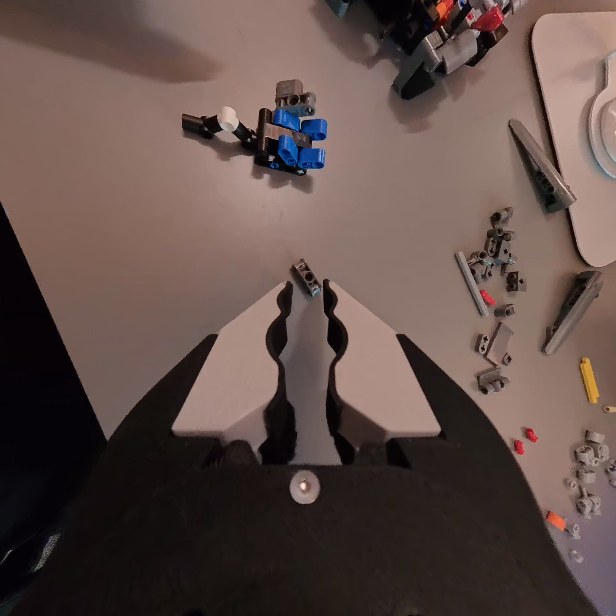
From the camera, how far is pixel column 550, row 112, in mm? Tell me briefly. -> The depth of pixel column 550, row 112 is 224 millimeters.
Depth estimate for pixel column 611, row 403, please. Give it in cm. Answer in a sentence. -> The estimated depth of pixel column 611, row 403 from the camera is 25 centimeters.
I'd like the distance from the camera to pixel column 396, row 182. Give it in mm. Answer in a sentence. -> The camera is separated from pixel column 396, row 182 by 183 millimeters.
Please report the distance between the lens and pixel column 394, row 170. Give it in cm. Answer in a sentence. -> From the viewpoint of this photo, pixel column 394, row 170 is 18 centimeters away.
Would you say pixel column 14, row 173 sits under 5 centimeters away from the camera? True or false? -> False.
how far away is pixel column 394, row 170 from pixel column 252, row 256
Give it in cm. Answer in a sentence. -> The direct distance between pixel column 252, row 256 and pixel column 394, row 170 works out to 12 centimeters.
